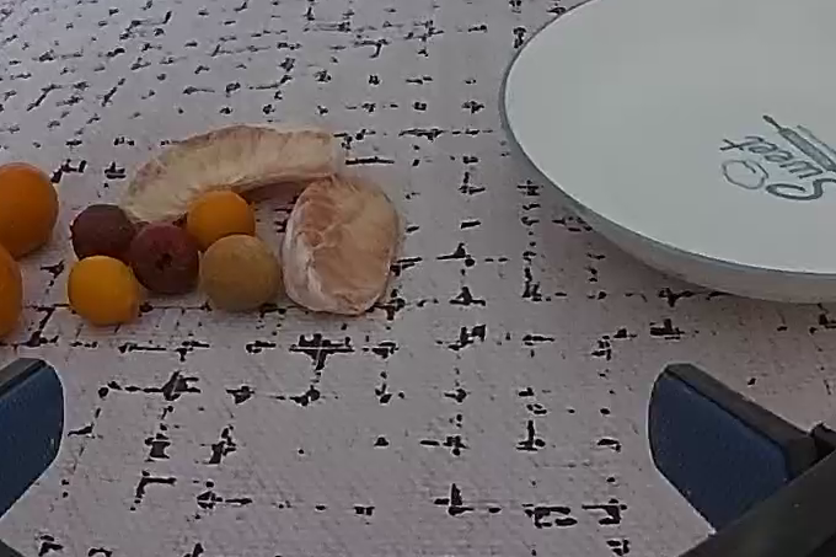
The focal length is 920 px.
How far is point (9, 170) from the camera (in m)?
0.342
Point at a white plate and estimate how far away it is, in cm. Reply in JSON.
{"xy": [786, 139], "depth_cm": 32.5}
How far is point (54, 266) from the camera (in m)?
0.337
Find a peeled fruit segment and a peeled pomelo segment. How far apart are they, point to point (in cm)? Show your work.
Peeled fruit segment: at (341, 239), depth ≈ 30.4 cm
Peeled pomelo segment: at (232, 155), depth ≈ 35.0 cm
Offset in the image plane ≈ 5.0 cm
Depth offset = 35.0 - 30.4 = 4.6 cm
Total distance = √(offset in the image plane² + depth offset²) = √(5.0² + 4.6²) = 6.8 cm
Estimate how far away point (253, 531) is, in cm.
22.5
